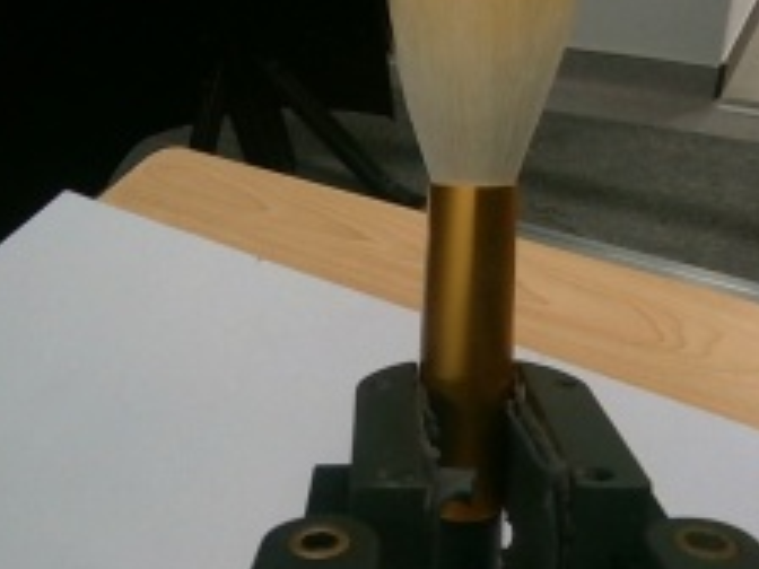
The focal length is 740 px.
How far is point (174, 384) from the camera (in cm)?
42.0
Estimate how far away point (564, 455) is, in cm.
8.0
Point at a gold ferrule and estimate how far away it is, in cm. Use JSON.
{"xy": [465, 323], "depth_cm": 9.0}
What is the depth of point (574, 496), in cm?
7.4
